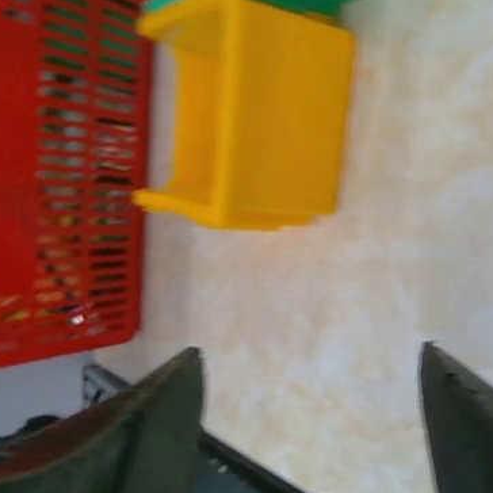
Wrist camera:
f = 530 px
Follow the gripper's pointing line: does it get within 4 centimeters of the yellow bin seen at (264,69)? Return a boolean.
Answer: True
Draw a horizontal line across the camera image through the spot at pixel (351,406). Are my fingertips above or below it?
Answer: Above.
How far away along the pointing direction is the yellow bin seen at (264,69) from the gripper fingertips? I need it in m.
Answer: 0.168 meters.
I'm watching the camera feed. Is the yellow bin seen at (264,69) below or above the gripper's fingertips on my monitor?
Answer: Above.
